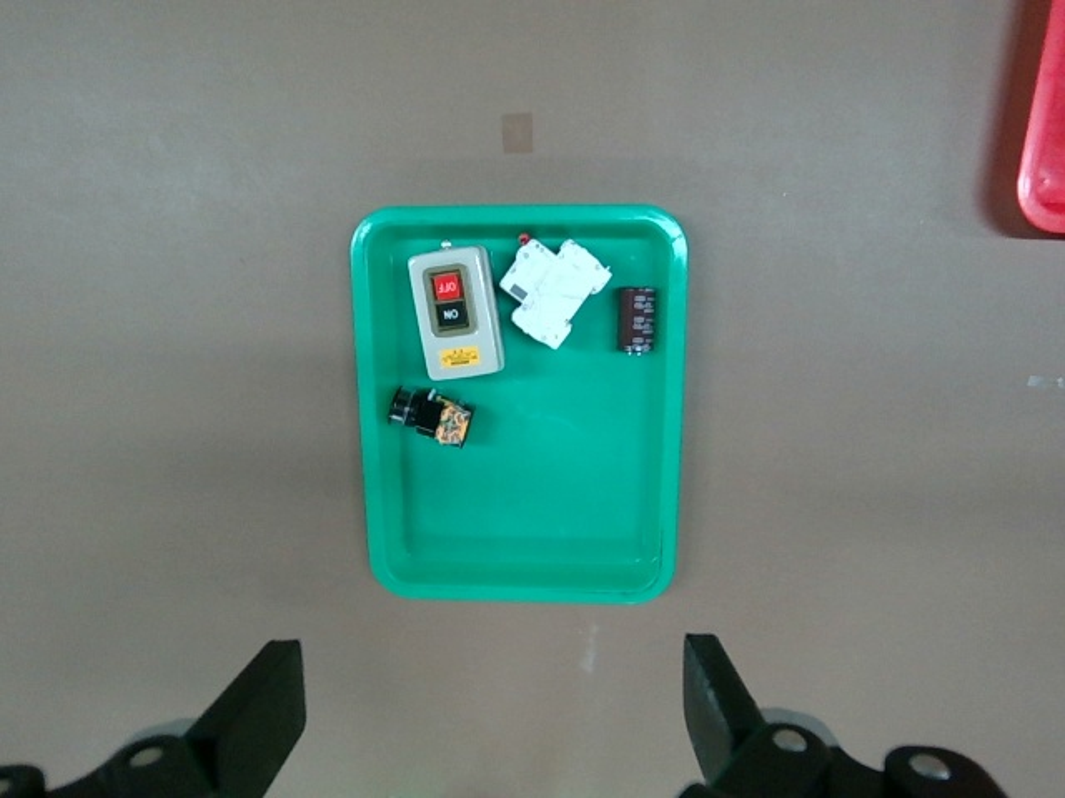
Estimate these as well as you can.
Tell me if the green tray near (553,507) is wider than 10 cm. Yes
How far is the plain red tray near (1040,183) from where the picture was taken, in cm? Close to 47.7 cm.
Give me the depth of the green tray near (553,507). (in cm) 57.0 cm, roughly.
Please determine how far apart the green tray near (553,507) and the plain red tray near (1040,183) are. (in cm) Close to 45.3 cm.
